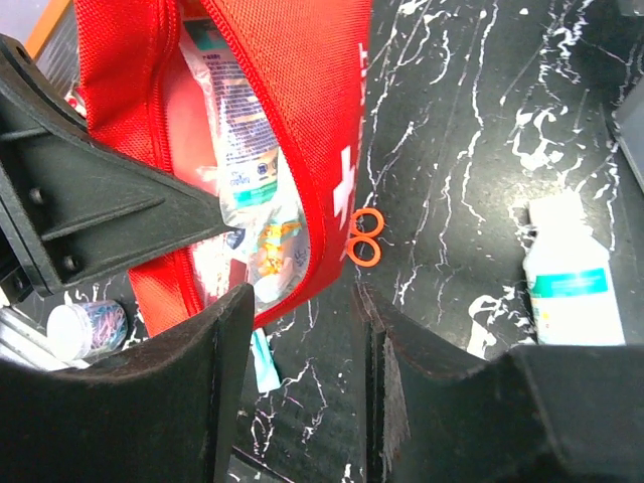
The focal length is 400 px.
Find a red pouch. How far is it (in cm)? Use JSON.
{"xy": [298, 49], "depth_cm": 14.2}
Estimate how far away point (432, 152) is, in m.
0.298
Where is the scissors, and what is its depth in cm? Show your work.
Position in the image: (360, 236)
Edge pixels: (362, 266), (368, 208)
Size in the image = √((368 − 362)² + (266 − 208)²) = 58 px
Real size ≈ 4.6 cm
Distance = focal length × real size ÷ size in the image = 400 × 4.6 ÷ 58 = 31.7 cm
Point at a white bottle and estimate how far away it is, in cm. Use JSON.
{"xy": [567, 267], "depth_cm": 22.4}
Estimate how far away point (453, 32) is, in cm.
29.1
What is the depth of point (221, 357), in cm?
10.1
